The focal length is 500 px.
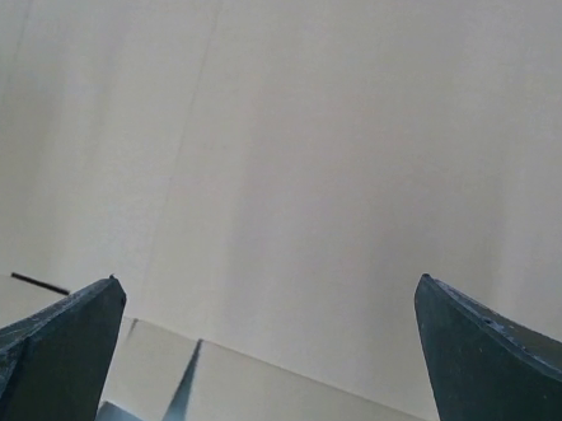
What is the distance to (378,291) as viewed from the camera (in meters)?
0.288

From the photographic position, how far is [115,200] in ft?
1.256

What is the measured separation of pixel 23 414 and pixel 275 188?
247 mm

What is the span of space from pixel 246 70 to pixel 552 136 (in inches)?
7.94

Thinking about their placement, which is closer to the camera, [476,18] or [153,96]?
[476,18]

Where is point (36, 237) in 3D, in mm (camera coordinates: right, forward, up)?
(-204, 413, -22)

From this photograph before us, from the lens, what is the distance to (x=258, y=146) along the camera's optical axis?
1.114ft

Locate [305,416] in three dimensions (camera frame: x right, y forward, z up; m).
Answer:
(0.015, 0.291, -0.122)

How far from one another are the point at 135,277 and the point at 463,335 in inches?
11.39

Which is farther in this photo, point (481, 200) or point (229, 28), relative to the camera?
point (229, 28)

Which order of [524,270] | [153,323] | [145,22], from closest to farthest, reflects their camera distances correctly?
[524,270]
[153,323]
[145,22]

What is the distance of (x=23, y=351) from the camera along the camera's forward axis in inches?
3.59

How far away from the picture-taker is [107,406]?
35.4 centimetres

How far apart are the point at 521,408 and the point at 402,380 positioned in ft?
0.647

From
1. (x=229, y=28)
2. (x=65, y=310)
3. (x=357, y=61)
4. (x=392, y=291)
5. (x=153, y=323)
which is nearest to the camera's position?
(x=65, y=310)

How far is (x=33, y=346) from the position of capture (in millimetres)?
95

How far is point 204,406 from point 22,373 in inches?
9.78

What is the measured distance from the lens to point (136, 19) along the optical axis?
41.1 cm

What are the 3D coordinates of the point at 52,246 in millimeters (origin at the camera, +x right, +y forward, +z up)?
(-185, 402, -29)

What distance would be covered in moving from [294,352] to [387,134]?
144 millimetres

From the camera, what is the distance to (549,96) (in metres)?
0.269

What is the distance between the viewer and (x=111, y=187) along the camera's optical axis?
387 mm

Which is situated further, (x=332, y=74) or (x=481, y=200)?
(x=332, y=74)
